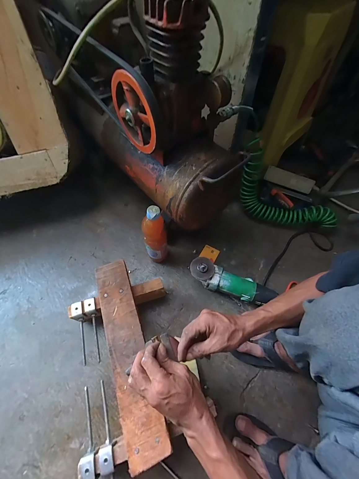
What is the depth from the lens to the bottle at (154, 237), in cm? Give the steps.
Edge pixels: (149, 206), (159, 262)
Real size across the line of sight ≈ 16.8 cm
Size in the image = sqrt((159 - 149)^2 + (262 - 206)^2) = 57 px
Focal length ≈ 200 px
Depth = focal length * real size / size in the image = 200 * 16.8 / 57 = 58.9 cm
